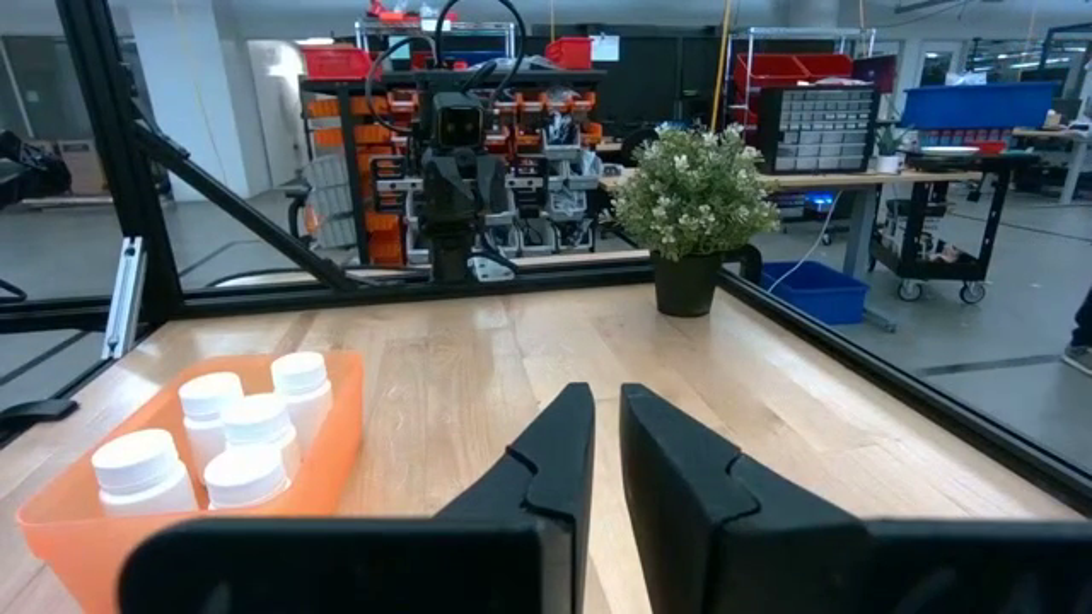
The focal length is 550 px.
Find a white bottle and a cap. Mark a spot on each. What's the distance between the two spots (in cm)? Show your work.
White bottle: at (145, 486), depth ≈ 29.7 cm
Cap: at (297, 369), depth ≈ 40.0 cm
Difference across the image ≈ 6.5 cm
Depth difference = 40.0 - 29.7 = 10.3 cm
Straight-line distance = √(difference across the image² + depth difference²) = √(6.5² + 10.3²) = 12.2 cm
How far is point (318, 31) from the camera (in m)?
4.752
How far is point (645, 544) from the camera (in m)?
0.085
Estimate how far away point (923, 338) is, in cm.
305.1
